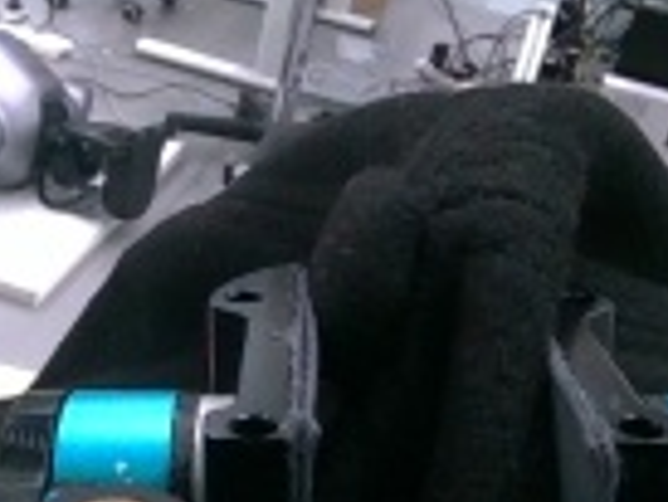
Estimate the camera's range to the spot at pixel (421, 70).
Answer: Close to 3.16m.
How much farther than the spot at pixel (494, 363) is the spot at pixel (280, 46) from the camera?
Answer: About 2.60m further away.
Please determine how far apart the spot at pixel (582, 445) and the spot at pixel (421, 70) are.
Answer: They're about 3.13m apart.
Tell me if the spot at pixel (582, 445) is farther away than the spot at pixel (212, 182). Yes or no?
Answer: No.
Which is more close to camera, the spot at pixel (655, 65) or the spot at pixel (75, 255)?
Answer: The spot at pixel (75, 255) is closer to the camera.
